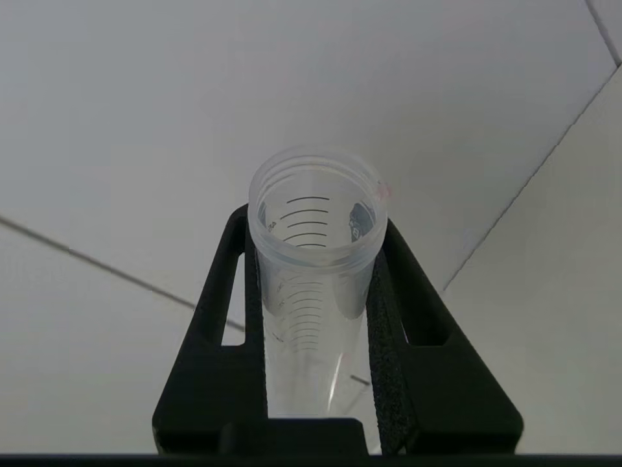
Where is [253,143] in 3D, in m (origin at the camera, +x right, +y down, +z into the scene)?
(-0.042, -0.066, 0.301)

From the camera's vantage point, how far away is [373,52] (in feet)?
1.031

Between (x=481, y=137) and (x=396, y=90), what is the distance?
0.105 meters

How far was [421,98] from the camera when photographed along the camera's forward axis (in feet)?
1.133

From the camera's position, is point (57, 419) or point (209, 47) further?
point (57, 419)

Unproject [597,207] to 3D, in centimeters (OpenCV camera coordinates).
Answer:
(24.7, -2.3, 38.4)

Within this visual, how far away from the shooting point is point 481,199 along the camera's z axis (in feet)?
1.376

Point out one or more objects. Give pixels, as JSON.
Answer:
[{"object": "clear test tube", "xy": [313, 272]}]

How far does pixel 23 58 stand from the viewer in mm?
227

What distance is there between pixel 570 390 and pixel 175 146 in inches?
13.63

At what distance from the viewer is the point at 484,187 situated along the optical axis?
41.4 cm

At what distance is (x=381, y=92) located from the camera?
32.8cm

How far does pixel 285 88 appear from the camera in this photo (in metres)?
0.298

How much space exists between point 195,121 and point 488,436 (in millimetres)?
261

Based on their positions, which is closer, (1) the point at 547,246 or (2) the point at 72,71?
(2) the point at 72,71

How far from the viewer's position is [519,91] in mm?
385

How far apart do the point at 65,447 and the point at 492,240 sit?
443 millimetres

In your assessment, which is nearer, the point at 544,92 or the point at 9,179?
the point at 9,179
